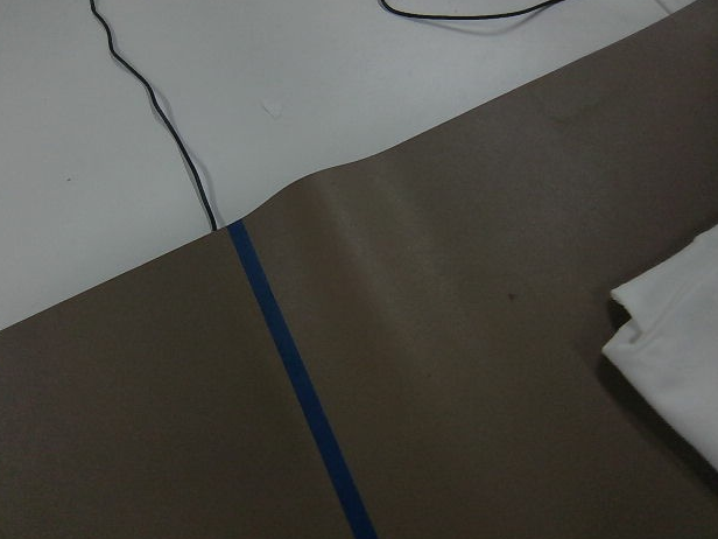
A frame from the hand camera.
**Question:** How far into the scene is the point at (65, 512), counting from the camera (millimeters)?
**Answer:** 274 millimeters

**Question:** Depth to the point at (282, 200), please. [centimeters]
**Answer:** 32.3 centimeters

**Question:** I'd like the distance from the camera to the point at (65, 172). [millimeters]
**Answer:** 483 millimeters

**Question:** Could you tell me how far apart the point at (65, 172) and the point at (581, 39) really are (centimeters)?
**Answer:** 46.9 centimeters

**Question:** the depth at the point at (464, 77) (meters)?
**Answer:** 0.473 meters

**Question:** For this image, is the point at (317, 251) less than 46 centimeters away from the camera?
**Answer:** yep

